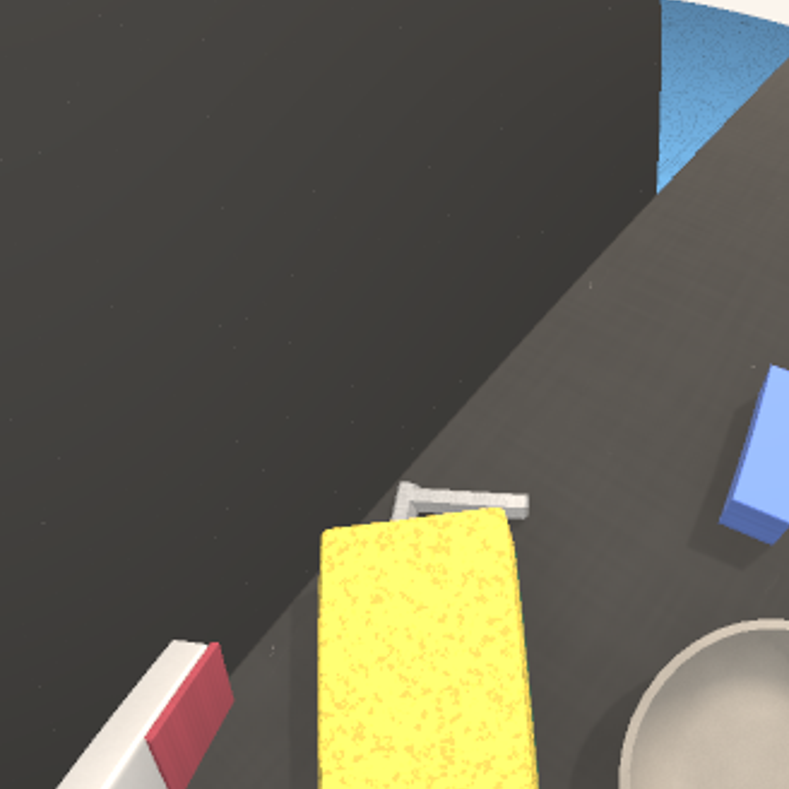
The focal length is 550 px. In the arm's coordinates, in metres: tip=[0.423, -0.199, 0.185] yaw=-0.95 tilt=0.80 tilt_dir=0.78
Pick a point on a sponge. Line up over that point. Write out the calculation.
Sponge: pixel (424, 674)
Where the gripper would land if it went straight down: (548, 714)
Gap right in the picture ≈ -0.032 m
Gap up in the picture ≈ 0.010 m
Picture right, in the arm's axes = (cos(yaw), sin(yaw)) = (cos(-0.95), sin(-0.95)) = (0.582, -0.813)
Picture up, in the arm's axes = (-sin(yaw), cos(yaw)) = (0.813, 0.582)
Move = gap right · picture right + gap up · picture up = -0.032 · (0.582, -0.813) + 0.010 · (0.813, 0.582) = (-0.010, 0.032) m
New position = tip + move = (0.423, -0.199) + (-0.010, 0.032) = (0.413, -0.167) m
Length of the move = √((-0.010)² + 0.032²) = 0.034 m
Lined up already (within 0.02 m)? 0.034 ≥ 0.02, so no
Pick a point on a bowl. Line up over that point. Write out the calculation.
Bowl: pixel (739, 770)
Where the gripper would land if it went straight down: (548, 714)
Gap right in the picture ≈ 0.063 m
Gap up in the picture ≈ -0.025 m
Picture right, in the arm's axes = (cos(yaw), sin(yaw)) = (cos(-0.95), sin(-0.95)) = (0.582, -0.813)
Picture up, in the arm's axes = (-sin(yaw), cos(yaw)) = (0.813, 0.582)
Move = gap right · picture right + gap up · picture up = 0.063 · (0.582, -0.813) + (-0.025) · (0.813, 0.582) = (0.016, -0.066) m
New position = tip + move = (0.423, -0.199) + (0.016, -0.066) = (0.439, -0.265) m
Length of the move = √(0.016² + (-0.066)²) = 0.068 m
Lined up already (within 0.02 m)? 0.068 ≥ 0.02, so no
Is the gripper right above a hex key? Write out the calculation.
Hex key: pixel (455, 501)
Where the gripper would land if it went straight down: (548, 714)
Gap right in the picture ≈ -0.030 m
Gap up in the picture ≈ 0.077 m
Picture right, in the arm's axes = (cos(yaw), sin(yaw)) = (cos(-0.95), sin(-0.95)) = (0.582, -0.813)
Picture up, in the arm's axes = (-sin(yaw), cos(yaw)) = (0.813, 0.582)
Move = gap right · picture right + gap up · picture up = -0.030 · (0.582, -0.813) + 0.077 · (0.813, 0.582) = (0.045, 0.069) m
New position = tip + move = (0.423, -0.199) + (0.045, 0.069) = (0.468, -0.130) m
Length of the move = √(0.045² + 0.069²) = 0.082 m
Lined up (within 0.02 m)? 0.082 ≥ 0.02, so no
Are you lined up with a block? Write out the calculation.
Block: pixel (773, 458)
Where the gripper would land if it went straight down: (548, 714)
Gap right in the picture ≈ 0.087 m
Gap up in the picture ≈ 0.078 m
Picture right, in the arm's axes = (cos(yaw), sin(yaw)) = (cos(-0.95), sin(-0.95)) = (0.582, -0.813)
Picture up, in the arm's axes = (-sin(yaw), cos(yaw)) = (0.813, 0.582)
Move = gap right · picture right + gap up · picture up = 0.087 · (0.582, -0.813) + 0.078 · (0.813, 0.582) = (0.114, -0.025) m
New position = tip + move = (0.423, -0.199) + (0.114, -0.025) = (0.537, -0.224) m
Length of the move = √(0.114² + (-0.025)²) = 0.117 m
Lined up (within 0.02 m)? 0.117 ≥ 0.02, so no
